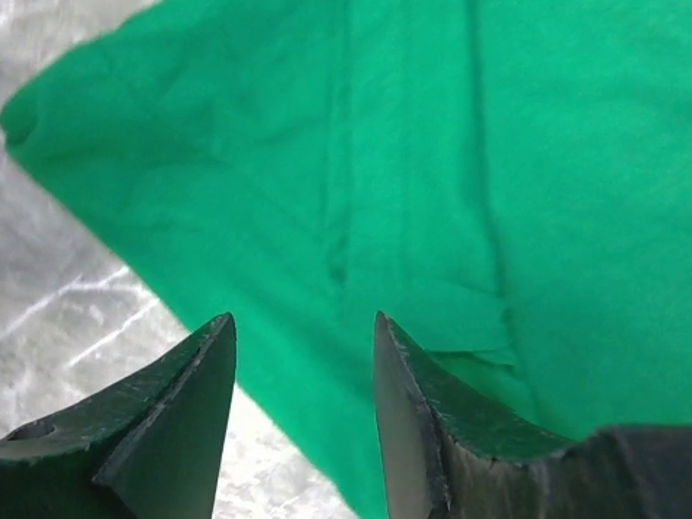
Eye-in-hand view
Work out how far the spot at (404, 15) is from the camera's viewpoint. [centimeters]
20.9 cm or so.
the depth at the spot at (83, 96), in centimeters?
I'd estimate 20.4 cm.
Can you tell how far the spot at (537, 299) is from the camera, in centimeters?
Roughly 21.0 cm from the viewpoint.
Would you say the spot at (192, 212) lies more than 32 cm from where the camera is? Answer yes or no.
No.
